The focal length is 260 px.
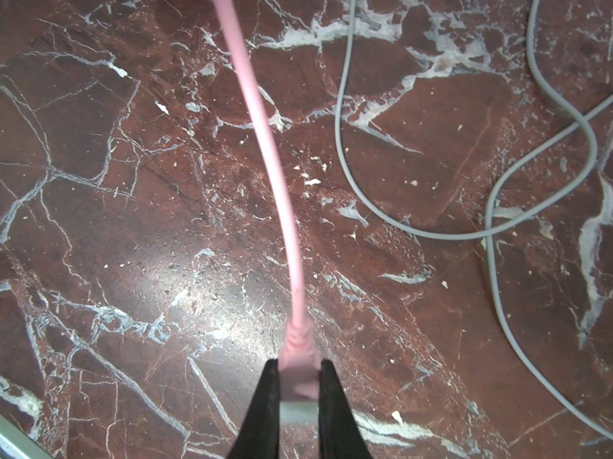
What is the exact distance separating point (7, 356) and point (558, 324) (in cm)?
45.6

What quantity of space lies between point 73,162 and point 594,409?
0.447 m

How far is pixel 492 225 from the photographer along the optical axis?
7.75 inches

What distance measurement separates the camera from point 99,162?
22.0cm

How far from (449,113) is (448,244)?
9.4cm

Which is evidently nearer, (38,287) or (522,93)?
(522,93)

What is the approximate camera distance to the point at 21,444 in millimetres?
225

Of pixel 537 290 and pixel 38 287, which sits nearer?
pixel 537 290

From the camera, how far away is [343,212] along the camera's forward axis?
0.672ft

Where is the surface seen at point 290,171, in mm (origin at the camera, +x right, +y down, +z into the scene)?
(-13, -44, 208)

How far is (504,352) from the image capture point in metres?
0.196

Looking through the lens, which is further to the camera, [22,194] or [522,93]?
[22,194]

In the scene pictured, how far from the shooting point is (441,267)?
0.655ft

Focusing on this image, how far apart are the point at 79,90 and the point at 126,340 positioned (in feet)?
0.695

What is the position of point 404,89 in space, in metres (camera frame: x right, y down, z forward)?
(0.075, -0.102, 0.202)

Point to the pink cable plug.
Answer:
(297,349)

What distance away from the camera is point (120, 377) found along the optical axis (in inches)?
8.59

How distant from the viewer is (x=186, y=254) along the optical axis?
0.703ft
